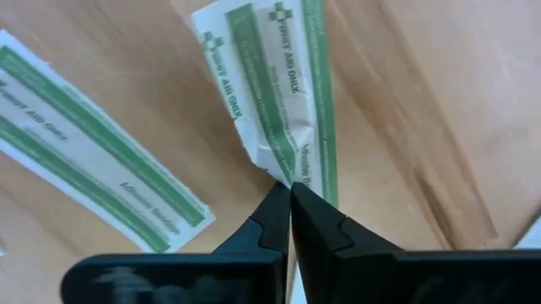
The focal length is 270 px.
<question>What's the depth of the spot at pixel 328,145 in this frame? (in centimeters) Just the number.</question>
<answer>10.5</answer>
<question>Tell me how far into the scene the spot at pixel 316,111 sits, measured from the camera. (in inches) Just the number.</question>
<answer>4.0</answer>
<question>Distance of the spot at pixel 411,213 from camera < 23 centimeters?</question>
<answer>yes</answer>
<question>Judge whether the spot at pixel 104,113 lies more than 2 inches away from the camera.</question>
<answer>yes</answer>
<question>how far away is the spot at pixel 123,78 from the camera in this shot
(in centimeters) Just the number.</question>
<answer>9.0</answer>
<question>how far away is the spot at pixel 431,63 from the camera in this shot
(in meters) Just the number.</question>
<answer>0.098</answer>
